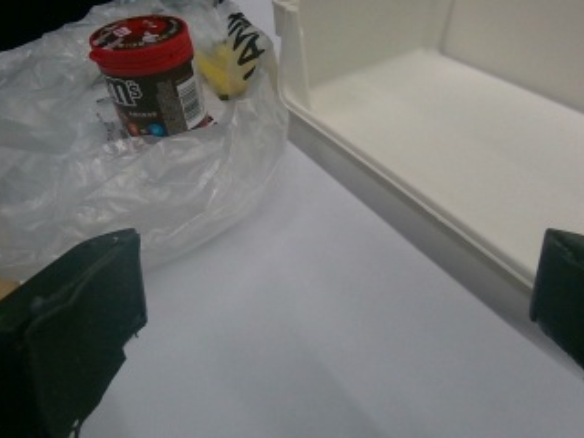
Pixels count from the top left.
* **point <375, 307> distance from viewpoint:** 19.5 cm.
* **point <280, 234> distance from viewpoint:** 23.0 cm.
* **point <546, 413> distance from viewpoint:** 15.8 cm.
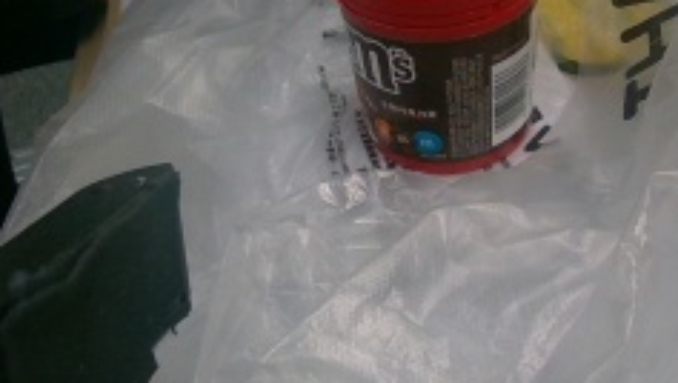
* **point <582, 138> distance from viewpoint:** 21.1 cm.
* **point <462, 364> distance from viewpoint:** 14.2 cm.
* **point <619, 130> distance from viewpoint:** 19.7 cm.
